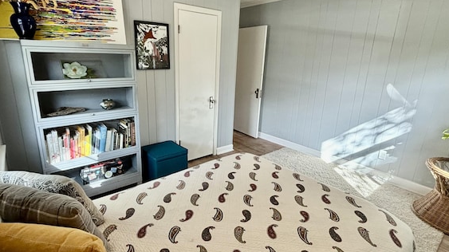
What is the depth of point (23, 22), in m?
1.852
